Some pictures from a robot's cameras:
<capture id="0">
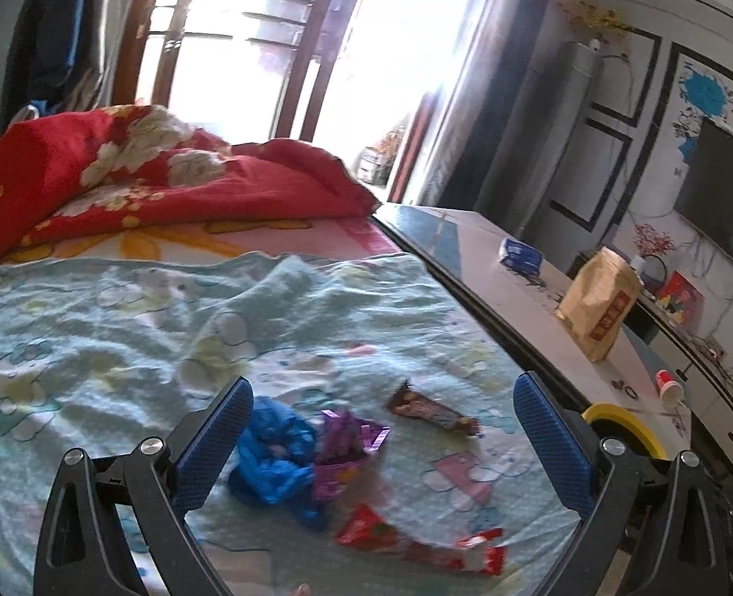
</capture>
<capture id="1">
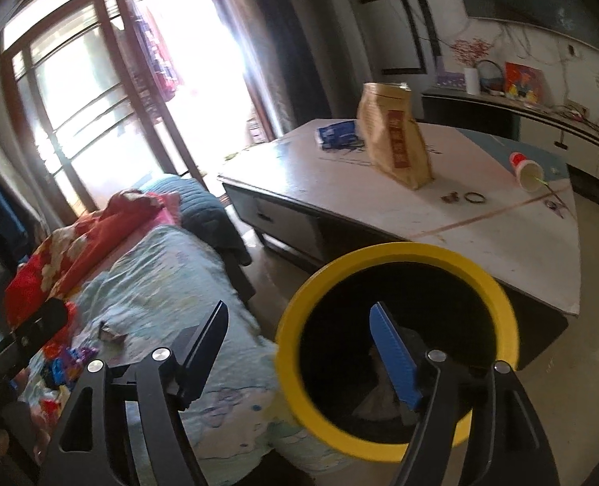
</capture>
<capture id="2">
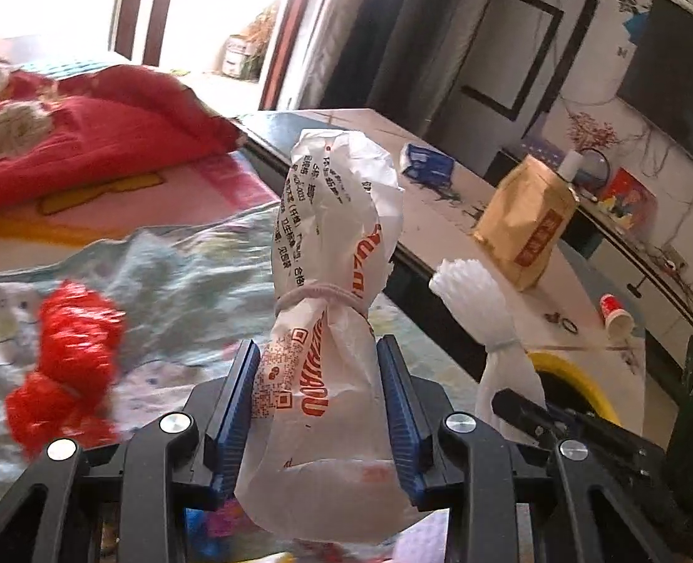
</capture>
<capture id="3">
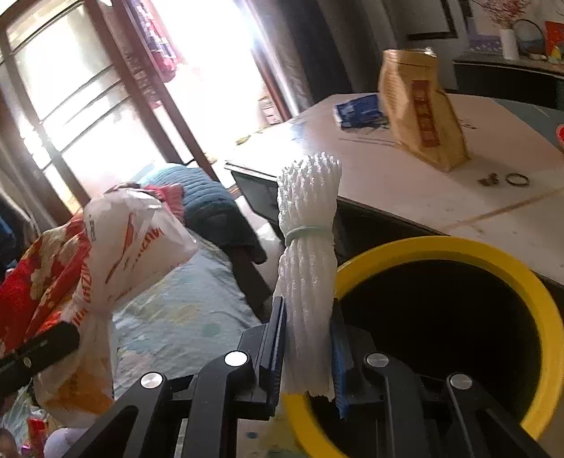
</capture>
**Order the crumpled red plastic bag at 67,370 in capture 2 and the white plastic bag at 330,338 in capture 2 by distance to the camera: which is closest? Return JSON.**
{"value": "white plastic bag"}

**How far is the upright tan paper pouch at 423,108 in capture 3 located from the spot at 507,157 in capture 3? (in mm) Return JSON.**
{"value_mm": 228}

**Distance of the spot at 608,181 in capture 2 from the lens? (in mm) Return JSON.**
{"value_mm": 1814}

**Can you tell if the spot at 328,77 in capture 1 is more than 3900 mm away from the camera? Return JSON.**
{"value": false}

